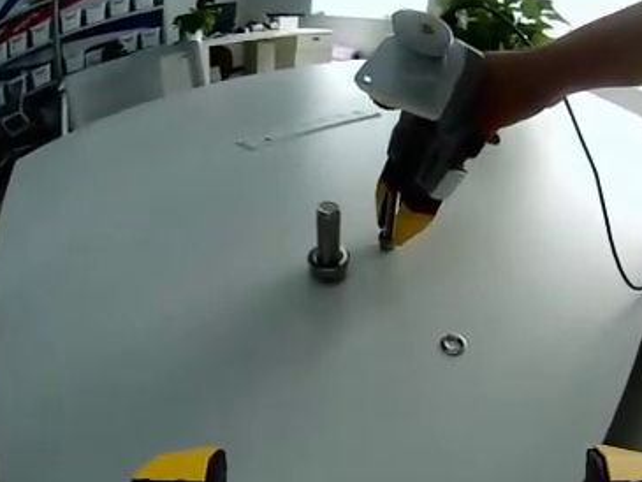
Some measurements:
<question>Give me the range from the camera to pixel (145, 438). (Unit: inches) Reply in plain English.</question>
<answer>Looking through the camera, pixel (145, 438) is about 7.9 inches away.</answer>
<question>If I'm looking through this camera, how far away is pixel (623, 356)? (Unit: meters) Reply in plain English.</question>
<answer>From the viewpoint of this photo, pixel (623, 356) is 0.232 meters away.</answer>
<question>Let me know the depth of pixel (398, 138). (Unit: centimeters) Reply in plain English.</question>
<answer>The z-distance from the camera to pixel (398, 138) is 32.1 centimeters.</answer>
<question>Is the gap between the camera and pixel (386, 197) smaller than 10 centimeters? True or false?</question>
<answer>False.</answer>
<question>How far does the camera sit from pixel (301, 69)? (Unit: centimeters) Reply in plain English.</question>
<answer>The depth of pixel (301, 69) is 119.2 centimeters.</answer>
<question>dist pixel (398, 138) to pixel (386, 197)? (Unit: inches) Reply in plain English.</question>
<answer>A string stretched from pixel (398, 138) to pixel (386, 197) would measure 2.3 inches.</answer>
